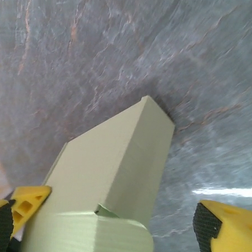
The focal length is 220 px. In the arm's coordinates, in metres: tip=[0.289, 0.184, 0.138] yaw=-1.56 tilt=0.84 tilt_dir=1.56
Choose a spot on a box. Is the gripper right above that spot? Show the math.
Box: pixel (113, 174)
Where the gripper would land: (220, 128)
Gap right in the picture: about -0.027 m
Gap up in the picture: about -0.014 m
Picture right, in the arm's axes = (cos(yaw), sin(yaw)) = (cos(-1.56), sin(-1.56)) = (0.011, -1.000)
Picture up, in the arm's axes = (-sin(yaw), cos(yaw)) = (1.000, 0.011)
Move = gap right * picture right + gap up * picture up = -0.027 * (0.011, -1.000) + (-0.014) * (1.000, 0.011) = (-0.014, 0.027) m
Target = tip + move = (0.289, 0.184) + (-0.014, 0.027) = (0.275, 0.211) m
Length of the move = sqrt((-0.014)^2 + 0.027^2) = 0.030 m
Lined up (within 0.02 m)? 0.030 >= 0.02, so no
